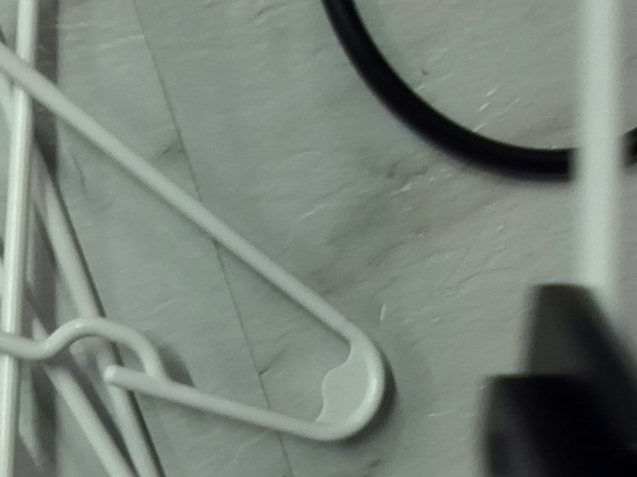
If you measured straight from the spot at <532, 216> to the spot at <13, 302> with a ruler, what would you get? Estimated: 16.7 centimetres.
Please identify which of the spot at <532, 216> and the spot at <13, 302> is nearest the camera. The spot at <13, 302> is closest.
I need to know: is the spot at <552, 176> over 82 centimetres from the camera? (Y/N) N
